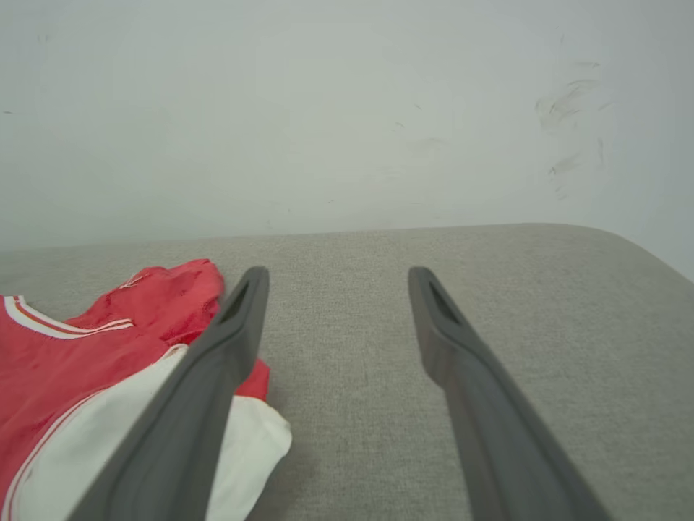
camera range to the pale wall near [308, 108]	51 cm
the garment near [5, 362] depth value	23 cm
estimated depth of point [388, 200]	59 cm
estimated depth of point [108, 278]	35 cm
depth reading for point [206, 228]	60 cm
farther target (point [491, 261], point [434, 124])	point [434, 124]
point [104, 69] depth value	48 cm
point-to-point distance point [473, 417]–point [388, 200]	54 cm
